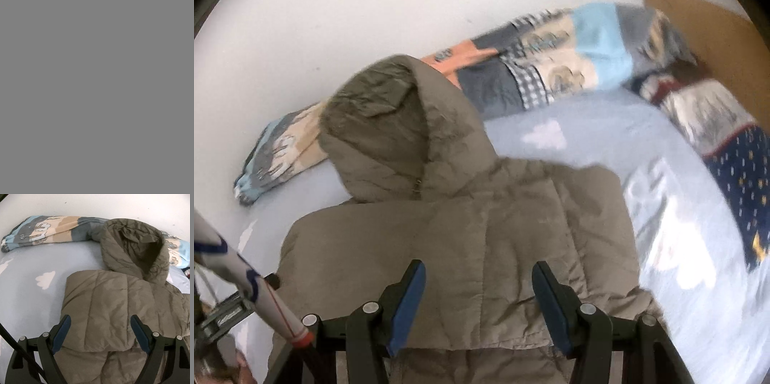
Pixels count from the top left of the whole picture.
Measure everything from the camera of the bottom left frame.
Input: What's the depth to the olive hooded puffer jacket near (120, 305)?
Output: That's 160 millimetres.
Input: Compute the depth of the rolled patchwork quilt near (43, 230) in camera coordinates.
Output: I'd estimate 397 millimetres.
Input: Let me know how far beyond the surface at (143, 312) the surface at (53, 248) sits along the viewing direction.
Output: That's about 261 millimetres.
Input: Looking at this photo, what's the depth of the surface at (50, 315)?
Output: 209 millimetres from the camera.
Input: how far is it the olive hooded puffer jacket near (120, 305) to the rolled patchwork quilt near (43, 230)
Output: My estimate is 581 millimetres.
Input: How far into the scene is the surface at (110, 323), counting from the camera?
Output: 139 millimetres, roughly.
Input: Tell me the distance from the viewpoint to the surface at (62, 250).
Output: It's roughly 400 millimetres from the lens.
